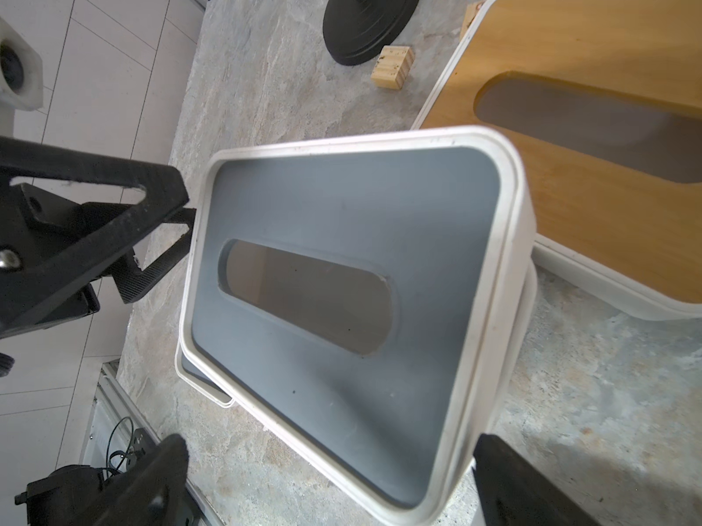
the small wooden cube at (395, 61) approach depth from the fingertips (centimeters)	28
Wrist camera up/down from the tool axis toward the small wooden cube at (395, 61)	up
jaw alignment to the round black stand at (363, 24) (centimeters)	3 right; 17 up
